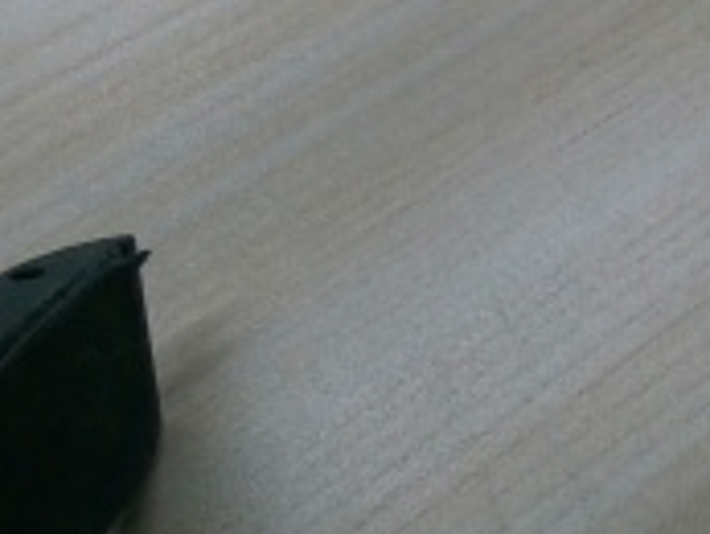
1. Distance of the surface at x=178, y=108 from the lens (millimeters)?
124mm.
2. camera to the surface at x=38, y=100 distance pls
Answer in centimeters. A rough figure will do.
13cm.
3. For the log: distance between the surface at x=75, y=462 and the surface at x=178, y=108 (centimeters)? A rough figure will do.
6cm.
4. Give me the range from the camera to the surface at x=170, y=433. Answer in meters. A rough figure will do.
0.11m.
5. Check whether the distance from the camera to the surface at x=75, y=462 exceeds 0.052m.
Yes.
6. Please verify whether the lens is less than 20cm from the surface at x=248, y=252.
Yes.
